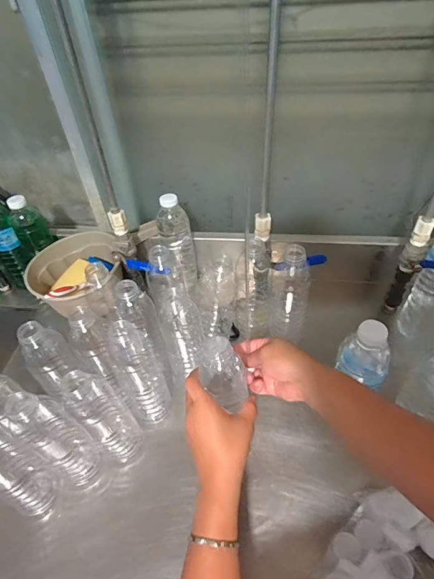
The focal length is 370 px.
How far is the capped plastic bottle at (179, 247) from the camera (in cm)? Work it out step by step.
Edges: (168, 193), (191, 291)
True size ≈ 19.3 cm
Apparent size = sqrt((191 - 168)^2 + (291 - 193)^2) = 101 px
Distance = focal length * true size / apparent size = 370 * 19.3 / 101 = 70.7 cm
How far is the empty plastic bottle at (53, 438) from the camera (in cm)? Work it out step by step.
Edges: (11, 393), (102, 481)
True size ≈ 16.3 cm
Apparent size = sqrt((102 - 11)^2 + (481 - 393)^2) = 127 px
Distance = focal length * true size / apparent size = 370 * 16.3 / 127 = 47.5 cm
